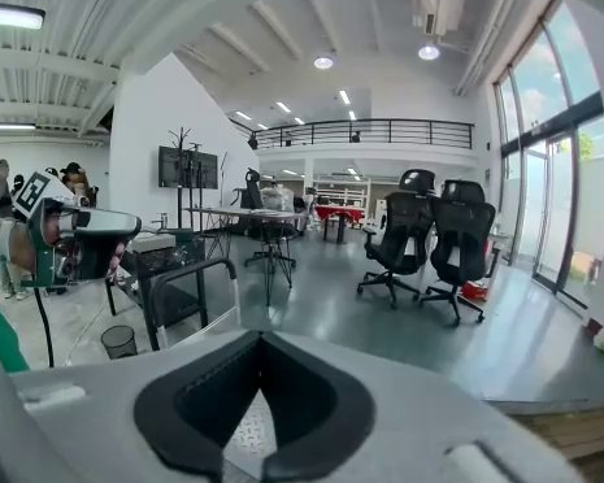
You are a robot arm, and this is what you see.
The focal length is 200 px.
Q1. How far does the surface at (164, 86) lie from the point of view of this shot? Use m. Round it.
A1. roughly 2.1 m

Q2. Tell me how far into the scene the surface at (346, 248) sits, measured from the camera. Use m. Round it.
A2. roughly 3.8 m

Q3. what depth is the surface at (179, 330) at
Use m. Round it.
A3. roughly 1.4 m

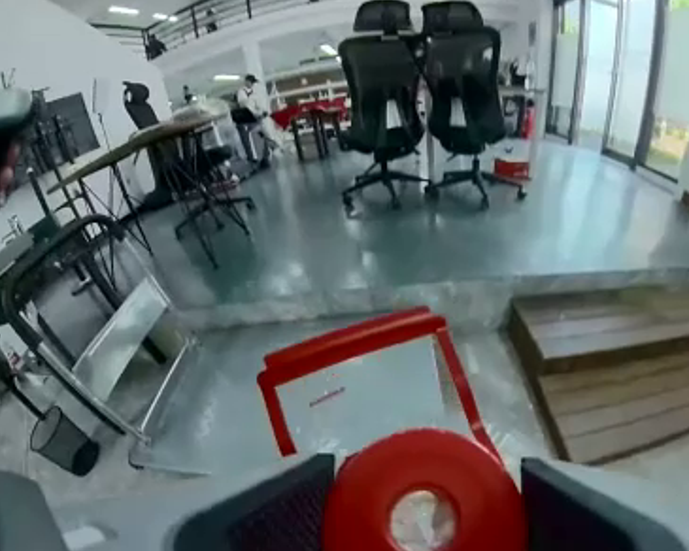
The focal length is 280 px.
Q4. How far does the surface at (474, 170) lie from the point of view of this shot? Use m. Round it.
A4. roughly 1.8 m

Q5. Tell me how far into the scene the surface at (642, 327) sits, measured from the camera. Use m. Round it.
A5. roughly 0.7 m

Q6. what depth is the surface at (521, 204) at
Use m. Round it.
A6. roughly 1.6 m

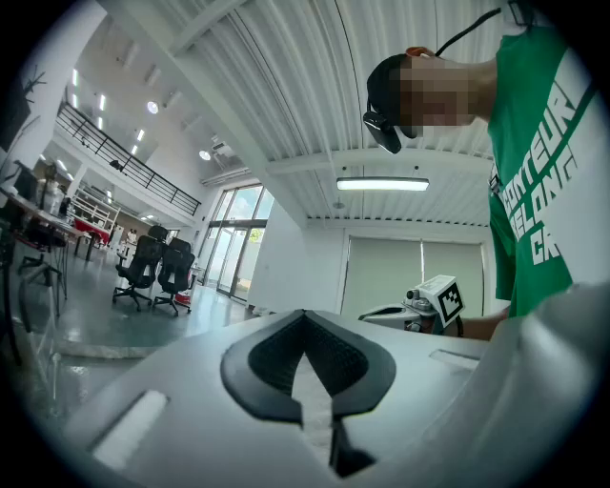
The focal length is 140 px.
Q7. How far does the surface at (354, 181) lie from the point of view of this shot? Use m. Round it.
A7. roughly 1.7 m

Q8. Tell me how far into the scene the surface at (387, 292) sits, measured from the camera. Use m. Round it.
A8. roughly 2.8 m

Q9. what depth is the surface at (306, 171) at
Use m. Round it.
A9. roughly 2.1 m

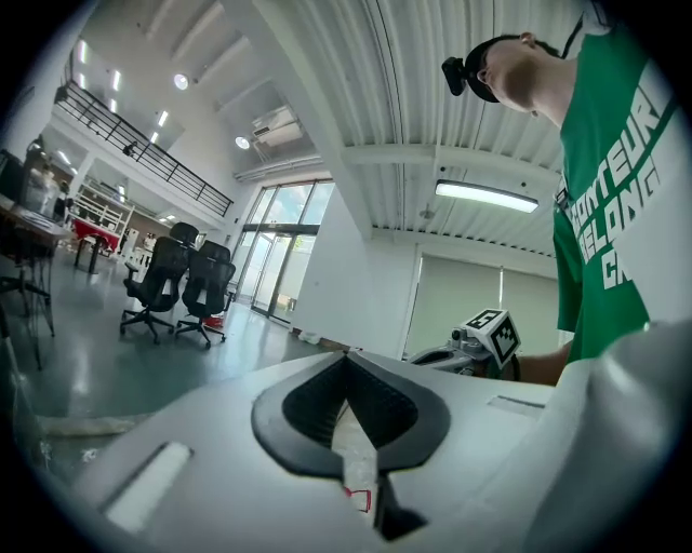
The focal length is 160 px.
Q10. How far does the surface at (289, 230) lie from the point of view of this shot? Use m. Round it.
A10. roughly 4.6 m

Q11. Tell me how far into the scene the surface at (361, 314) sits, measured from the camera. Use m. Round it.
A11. roughly 3.1 m

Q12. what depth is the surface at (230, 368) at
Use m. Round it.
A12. roughly 1.2 m

